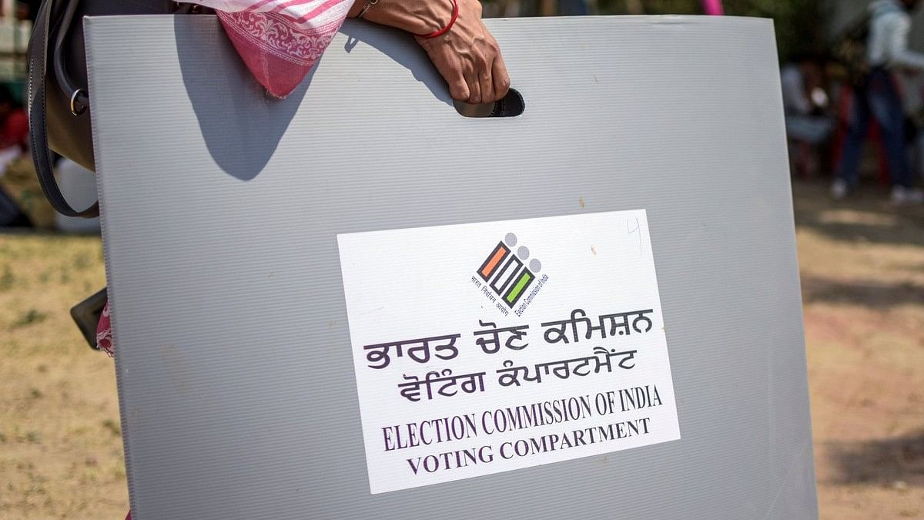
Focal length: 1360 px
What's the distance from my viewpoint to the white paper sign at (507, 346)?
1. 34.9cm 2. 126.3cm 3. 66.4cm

2. 126.3cm

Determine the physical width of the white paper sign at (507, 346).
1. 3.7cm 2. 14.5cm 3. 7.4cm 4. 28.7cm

4. 28.7cm

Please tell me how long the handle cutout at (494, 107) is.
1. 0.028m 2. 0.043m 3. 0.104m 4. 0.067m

4. 0.067m

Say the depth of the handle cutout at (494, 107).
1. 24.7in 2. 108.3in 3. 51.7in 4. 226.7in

3. 51.7in

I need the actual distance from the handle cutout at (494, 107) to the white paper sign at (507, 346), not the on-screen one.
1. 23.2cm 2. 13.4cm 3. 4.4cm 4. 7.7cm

1. 23.2cm

